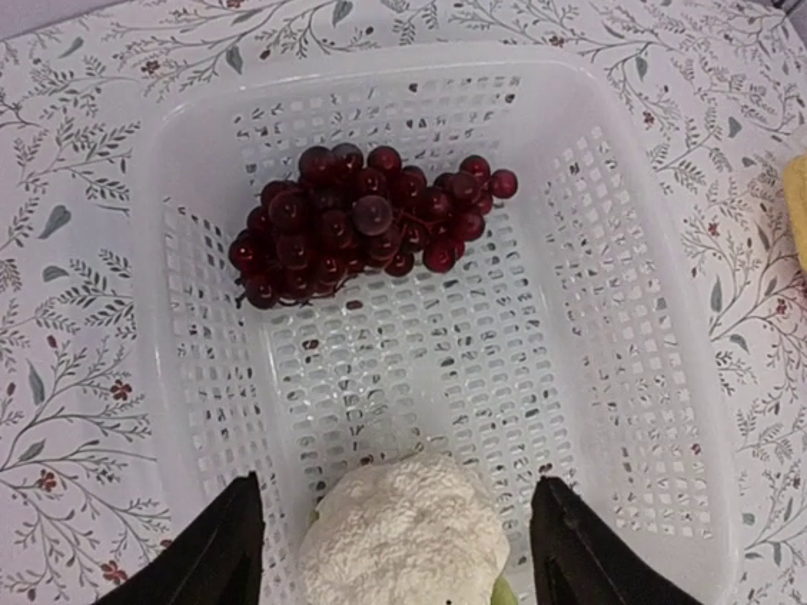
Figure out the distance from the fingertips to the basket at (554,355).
243 mm
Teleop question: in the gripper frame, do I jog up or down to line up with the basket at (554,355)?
down
